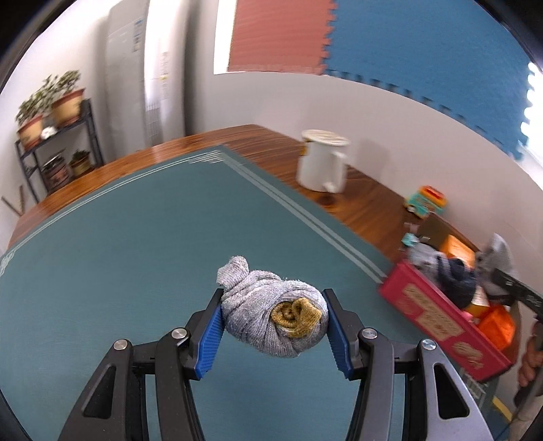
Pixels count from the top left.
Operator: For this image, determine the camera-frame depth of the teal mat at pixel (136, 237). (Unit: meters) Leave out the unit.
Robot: 0.263
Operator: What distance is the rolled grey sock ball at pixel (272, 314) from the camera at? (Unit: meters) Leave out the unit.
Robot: 0.096
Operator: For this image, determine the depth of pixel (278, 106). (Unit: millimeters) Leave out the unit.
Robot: 605
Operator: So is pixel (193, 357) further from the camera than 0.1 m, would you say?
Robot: No.
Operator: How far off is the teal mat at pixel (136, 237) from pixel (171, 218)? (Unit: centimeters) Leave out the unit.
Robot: 6.4
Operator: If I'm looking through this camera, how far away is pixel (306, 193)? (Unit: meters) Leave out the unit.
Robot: 0.374
